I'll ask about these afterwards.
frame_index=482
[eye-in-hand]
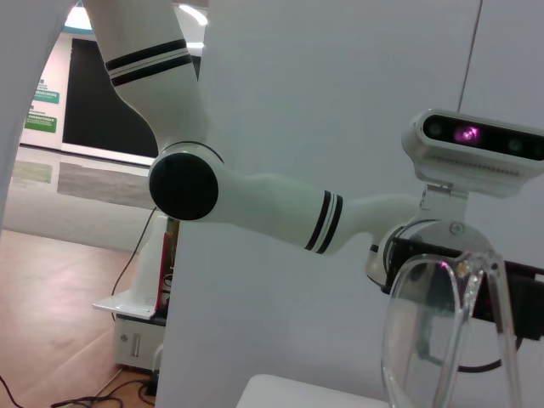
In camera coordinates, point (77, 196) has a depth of 4.22m.
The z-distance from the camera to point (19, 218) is 3.67m.
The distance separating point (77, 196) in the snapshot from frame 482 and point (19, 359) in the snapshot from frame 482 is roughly 2.31m.
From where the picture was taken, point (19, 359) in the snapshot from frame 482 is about 2.09m away.
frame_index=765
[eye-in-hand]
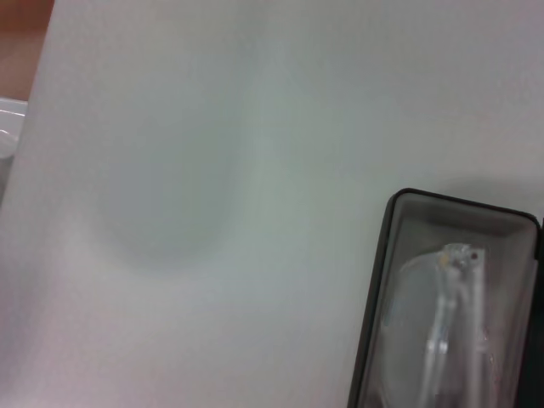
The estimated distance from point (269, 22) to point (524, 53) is 0.14m.
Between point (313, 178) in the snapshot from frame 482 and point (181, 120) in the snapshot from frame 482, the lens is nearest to point (181, 120) in the snapshot from frame 482.
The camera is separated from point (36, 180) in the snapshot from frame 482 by 4.40m.
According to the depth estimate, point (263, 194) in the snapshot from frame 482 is 0.45m from the camera.
